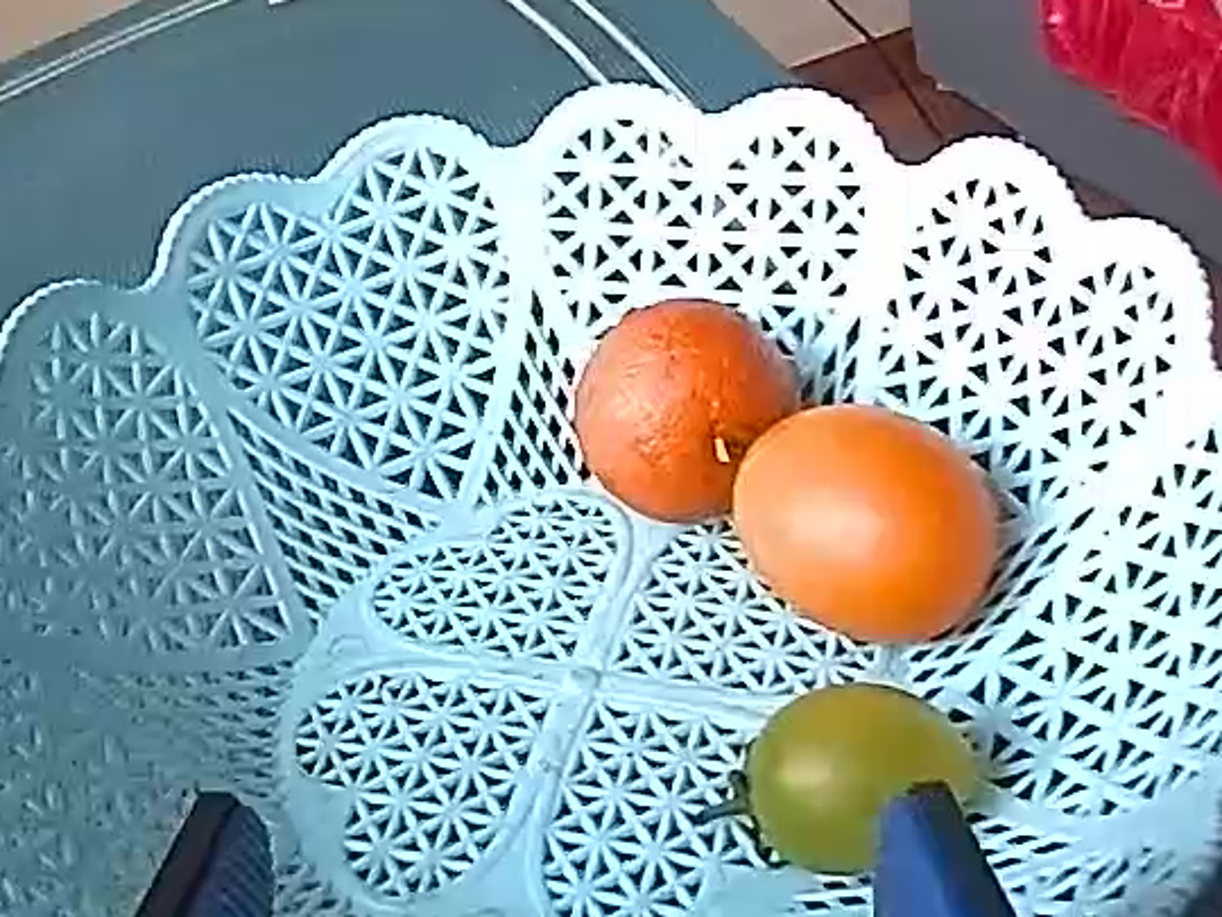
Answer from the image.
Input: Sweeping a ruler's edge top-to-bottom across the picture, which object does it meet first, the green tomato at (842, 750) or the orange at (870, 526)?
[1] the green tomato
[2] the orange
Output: 2
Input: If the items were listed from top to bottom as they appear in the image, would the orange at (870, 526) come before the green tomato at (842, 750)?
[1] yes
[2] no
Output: 1
